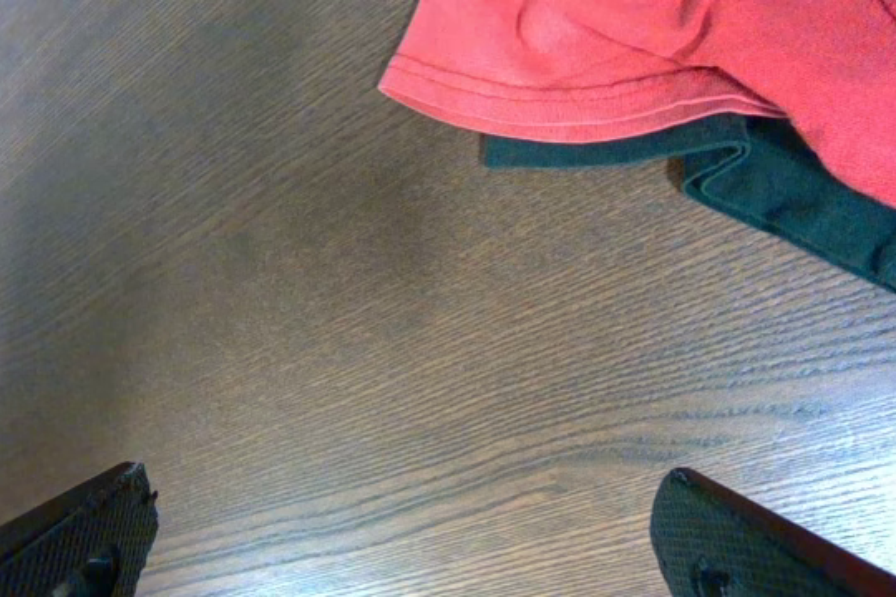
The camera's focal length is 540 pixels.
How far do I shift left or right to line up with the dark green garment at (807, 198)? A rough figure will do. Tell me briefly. Estimate: 0.14 m to the right.
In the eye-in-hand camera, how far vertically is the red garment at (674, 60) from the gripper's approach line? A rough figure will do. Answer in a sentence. That's 0.07 m up, gripper frame.
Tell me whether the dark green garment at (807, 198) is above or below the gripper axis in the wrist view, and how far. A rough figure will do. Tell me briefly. Just 0.03 m up.
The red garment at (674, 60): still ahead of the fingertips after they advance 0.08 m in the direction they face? Yes.
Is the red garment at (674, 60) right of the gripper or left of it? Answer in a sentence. I'm going with right.
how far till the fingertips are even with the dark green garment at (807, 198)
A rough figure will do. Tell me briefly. Looks like 0.11 m.
